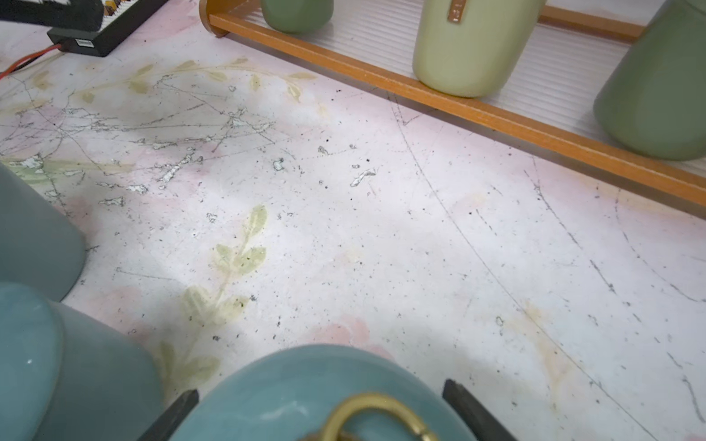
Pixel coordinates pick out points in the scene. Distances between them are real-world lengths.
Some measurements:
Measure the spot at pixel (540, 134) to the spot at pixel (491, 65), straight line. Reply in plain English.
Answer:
As the crow flies, the spot at pixel (540, 134) to the spot at pixel (491, 65) is 5.7 cm.
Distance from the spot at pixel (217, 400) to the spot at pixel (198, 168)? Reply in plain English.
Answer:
distance from the spot at pixel (198, 168) to the spot at pixel (217, 400) is roughly 20.7 cm
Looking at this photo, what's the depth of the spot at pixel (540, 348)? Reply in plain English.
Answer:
Along the camera's viewing axis, the spot at pixel (540, 348) is 17.2 cm out.
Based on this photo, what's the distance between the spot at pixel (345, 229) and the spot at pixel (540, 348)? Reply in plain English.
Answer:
The spot at pixel (540, 348) lies at a distance from the spot at pixel (345, 229) of about 12.6 cm.
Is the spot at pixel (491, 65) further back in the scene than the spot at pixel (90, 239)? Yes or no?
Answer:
Yes
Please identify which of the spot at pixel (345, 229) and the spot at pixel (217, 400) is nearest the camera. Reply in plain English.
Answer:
From the camera's viewpoint, the closer of the spot at pixel (345, 229) and the spot at pixel (217, 400) is the spot at pixel (217, 400).
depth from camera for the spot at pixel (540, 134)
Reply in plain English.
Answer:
In camera coordinates, the spot at pixel (540, 134) has a depth of 22.7 cm.
